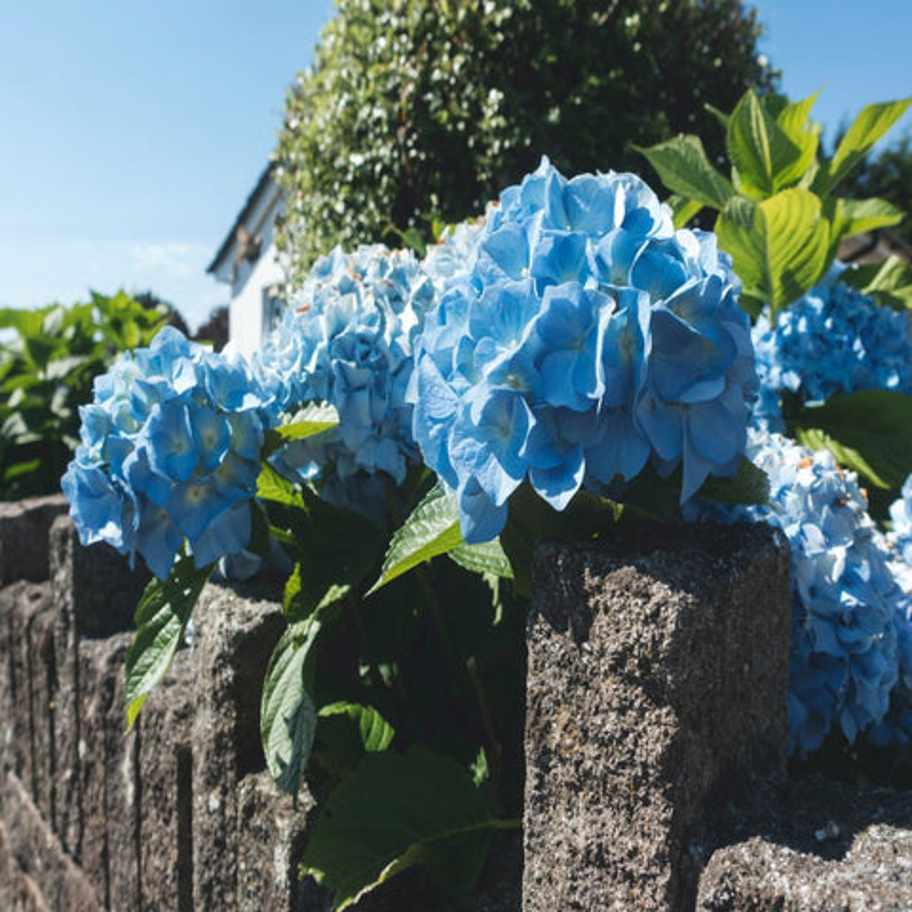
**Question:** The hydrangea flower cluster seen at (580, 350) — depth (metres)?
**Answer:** Roughly 0.755 metres.

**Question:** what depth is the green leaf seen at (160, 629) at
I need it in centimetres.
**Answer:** The camera is 98.9 centimetres from the green leaf seen at (160, 629).

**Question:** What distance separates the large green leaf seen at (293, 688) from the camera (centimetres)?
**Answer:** Approximately 93.9 centimetres.

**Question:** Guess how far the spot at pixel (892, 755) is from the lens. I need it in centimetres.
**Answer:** It's roughly 102.2 centimetres from the lens.

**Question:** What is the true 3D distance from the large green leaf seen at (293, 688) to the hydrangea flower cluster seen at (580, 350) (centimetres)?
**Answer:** Roughly 32.3 centimetres.

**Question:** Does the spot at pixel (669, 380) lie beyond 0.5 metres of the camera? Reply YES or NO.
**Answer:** YES

